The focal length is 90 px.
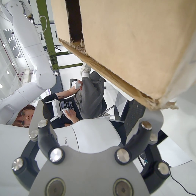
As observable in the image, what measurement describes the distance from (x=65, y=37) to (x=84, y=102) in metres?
0.46

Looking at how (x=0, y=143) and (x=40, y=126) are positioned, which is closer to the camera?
(x=40, y=126)

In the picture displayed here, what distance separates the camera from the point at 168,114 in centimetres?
19.9

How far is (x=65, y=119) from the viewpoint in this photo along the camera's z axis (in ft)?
2.88

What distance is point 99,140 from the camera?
1.158 ft

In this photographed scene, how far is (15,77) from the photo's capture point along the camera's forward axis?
16.978 feet

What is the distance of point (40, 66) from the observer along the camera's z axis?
0.40 metres

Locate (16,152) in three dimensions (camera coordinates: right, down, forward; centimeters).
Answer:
(-24.2, 16.2, 23.8)

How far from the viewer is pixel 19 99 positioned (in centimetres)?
40.2

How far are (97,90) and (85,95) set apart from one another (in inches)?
3.32

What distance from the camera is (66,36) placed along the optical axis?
166 mm

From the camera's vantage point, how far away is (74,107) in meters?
0.91

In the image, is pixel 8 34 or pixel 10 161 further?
pixel 8 34

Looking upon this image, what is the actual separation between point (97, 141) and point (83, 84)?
1.364 feet

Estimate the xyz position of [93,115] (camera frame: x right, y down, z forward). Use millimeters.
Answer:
(-34, 121, 616)

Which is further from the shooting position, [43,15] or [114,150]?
[43,15]

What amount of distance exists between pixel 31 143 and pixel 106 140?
0.33m
